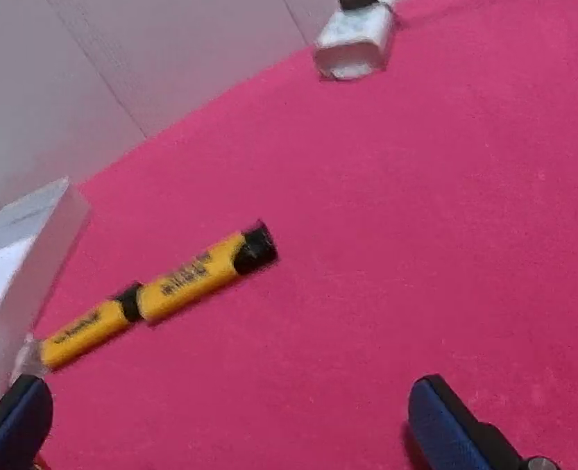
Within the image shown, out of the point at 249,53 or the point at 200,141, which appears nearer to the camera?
the point at 200,141

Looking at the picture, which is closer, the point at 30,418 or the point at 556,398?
the point at 30,418

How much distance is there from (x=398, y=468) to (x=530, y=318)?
0.223 ft

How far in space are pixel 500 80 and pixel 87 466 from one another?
1.028ft

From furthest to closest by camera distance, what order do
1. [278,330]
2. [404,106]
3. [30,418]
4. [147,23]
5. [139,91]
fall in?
[139,91]
[147,23]
[404,106]
[278,330]
[30,418]

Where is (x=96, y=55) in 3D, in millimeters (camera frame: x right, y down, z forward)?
(-180, -177, 356)

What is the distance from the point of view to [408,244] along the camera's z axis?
0.181 meters

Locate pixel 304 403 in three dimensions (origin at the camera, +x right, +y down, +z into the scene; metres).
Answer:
(0.007, 0.062, 0.150)

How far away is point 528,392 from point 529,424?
0.035 ft

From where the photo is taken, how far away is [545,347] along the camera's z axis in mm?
121

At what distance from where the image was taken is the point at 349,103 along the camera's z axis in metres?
0.288

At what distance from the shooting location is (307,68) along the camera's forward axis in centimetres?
36.3

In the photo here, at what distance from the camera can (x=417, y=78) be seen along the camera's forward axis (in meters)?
0.273

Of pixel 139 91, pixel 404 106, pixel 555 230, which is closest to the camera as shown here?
pixel 555 230

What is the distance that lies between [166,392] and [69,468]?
2.66 inches

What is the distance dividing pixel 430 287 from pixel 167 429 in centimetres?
12.4

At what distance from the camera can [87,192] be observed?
395 millimetres

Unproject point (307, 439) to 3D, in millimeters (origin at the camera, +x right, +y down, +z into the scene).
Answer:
(8, 72, 139)

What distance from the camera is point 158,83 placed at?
1.280 ft

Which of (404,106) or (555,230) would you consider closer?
(555,230)

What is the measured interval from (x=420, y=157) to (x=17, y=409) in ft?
0.681

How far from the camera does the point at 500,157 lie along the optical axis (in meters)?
0.189

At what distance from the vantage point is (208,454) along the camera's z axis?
5.85 inches
